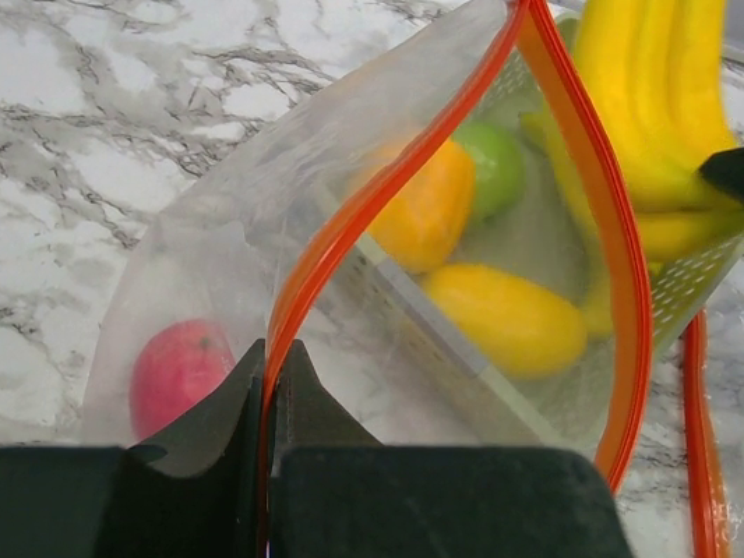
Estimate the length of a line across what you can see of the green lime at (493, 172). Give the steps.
Real size ≈ 6.0 cm
Edges: (483, 122), (501, 209)
Size in pixels = √((501 - 483)² + (209 - 122)²) = 89 px
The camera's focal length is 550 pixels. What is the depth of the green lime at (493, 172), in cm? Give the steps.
Distance = focal length × real size / size in pixels = 550 × 6.0 / 89 = 37.1 cm
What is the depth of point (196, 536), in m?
0.051
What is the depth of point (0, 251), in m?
0.350
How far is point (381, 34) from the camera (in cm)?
49.7
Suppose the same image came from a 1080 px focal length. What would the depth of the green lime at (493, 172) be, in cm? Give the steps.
Distance = focal length × real size / size in pixels = 1080 × 6.0 / 89 = 72.8 cm
